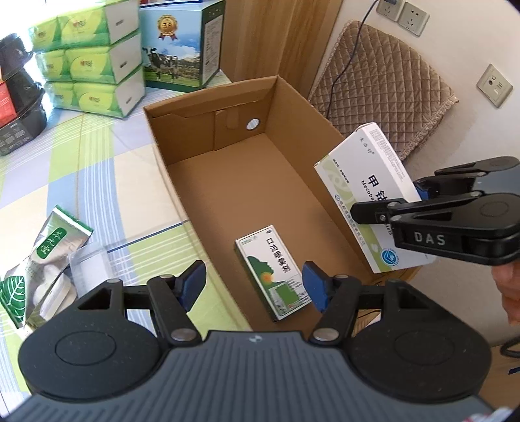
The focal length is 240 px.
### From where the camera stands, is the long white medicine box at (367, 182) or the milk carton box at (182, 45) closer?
the long white medicine box

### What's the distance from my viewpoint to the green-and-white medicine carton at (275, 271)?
28.9 centimetres

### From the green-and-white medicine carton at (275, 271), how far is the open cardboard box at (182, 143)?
23.3 centimetres

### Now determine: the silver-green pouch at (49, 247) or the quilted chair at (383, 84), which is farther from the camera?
the quilted chair

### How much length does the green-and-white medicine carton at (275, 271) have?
11.3 centimetres

